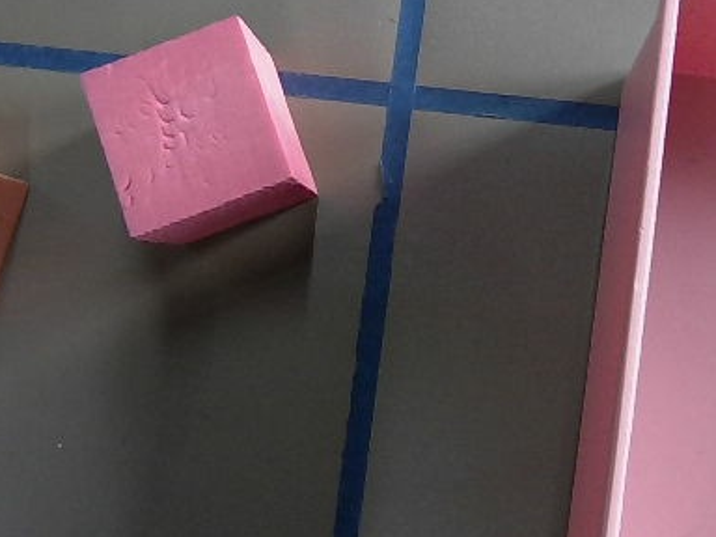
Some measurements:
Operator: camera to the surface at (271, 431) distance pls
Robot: approximately 13.8 in
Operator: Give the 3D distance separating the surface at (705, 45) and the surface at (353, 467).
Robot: approximately 8.2 in
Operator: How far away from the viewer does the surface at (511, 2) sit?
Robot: approximately 13.6 in
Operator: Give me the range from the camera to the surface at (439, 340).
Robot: approximately 13.6 in
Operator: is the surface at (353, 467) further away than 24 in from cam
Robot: no
